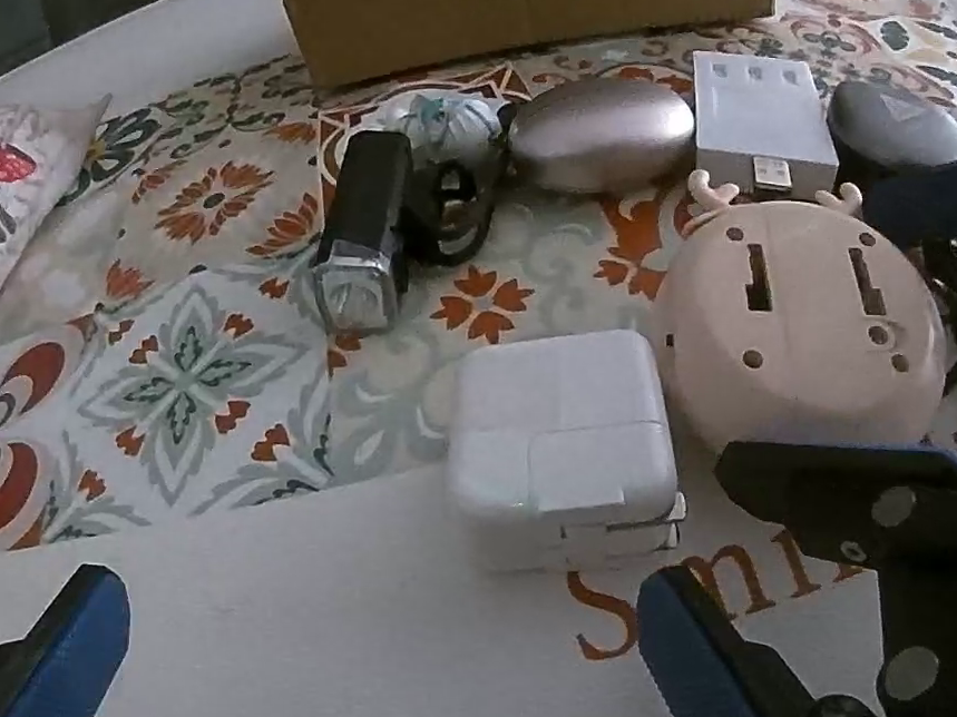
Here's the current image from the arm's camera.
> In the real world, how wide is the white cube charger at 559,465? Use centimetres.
About 4.3 centimetres across.
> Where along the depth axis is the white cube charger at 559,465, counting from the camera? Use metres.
Looks like 0.123 metres.
